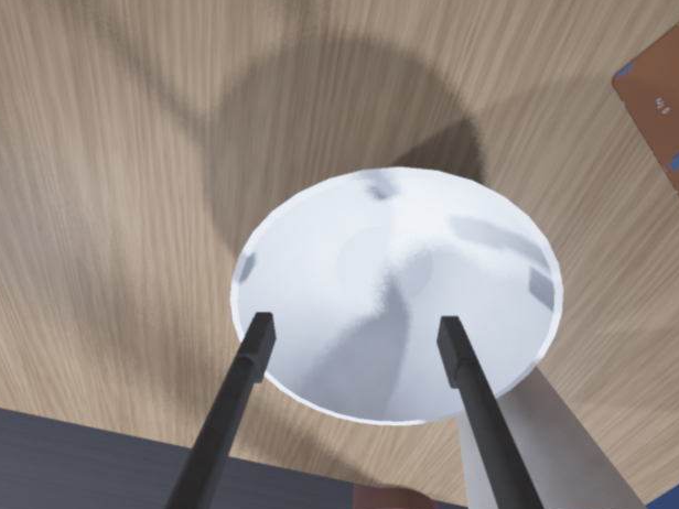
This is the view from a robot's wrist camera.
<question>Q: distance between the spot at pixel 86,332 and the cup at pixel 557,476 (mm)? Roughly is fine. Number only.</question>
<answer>303</answer>
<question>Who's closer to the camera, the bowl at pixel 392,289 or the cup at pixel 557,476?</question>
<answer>cup</answer>
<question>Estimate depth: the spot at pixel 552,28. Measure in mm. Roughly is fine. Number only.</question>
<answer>120</answer>
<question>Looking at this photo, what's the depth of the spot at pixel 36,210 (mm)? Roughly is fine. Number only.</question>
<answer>186</answer>
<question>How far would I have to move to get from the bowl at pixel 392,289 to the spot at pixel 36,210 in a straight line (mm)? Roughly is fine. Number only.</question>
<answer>219</answer>
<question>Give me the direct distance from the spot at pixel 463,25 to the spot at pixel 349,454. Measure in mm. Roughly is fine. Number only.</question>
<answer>326</answer>
